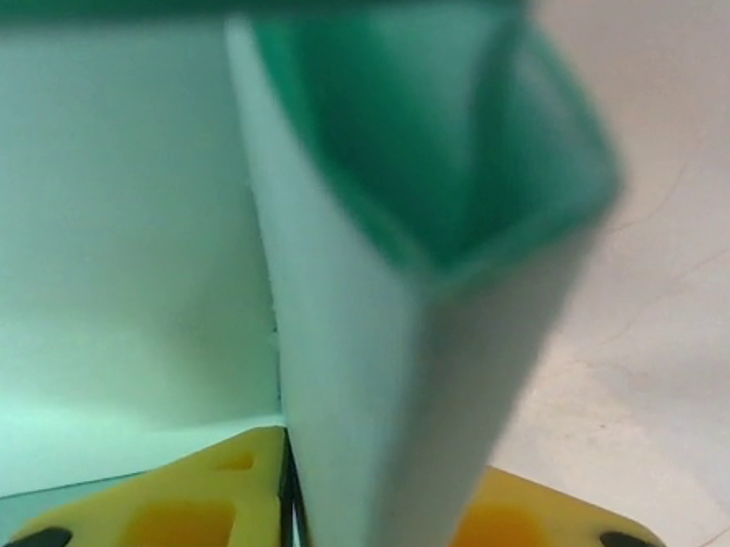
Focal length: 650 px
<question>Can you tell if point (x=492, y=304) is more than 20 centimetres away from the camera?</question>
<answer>No.</answer>
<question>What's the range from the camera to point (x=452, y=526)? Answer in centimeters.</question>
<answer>Roughly 7.3 centimetres from the viewpoint.</answer>
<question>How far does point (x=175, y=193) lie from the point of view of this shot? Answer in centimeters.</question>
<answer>Its depth is about 8.8 centimetres.</answer>
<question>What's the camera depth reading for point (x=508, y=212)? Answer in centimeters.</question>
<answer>Roughly 10.4 centimetres from the viewpoint.</answer>
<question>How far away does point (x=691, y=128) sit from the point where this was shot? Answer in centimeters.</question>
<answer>About 10.7 centimetres from the camera.</answer>
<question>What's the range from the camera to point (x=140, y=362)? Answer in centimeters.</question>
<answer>I'd say 10.0 centimetres.</answer>
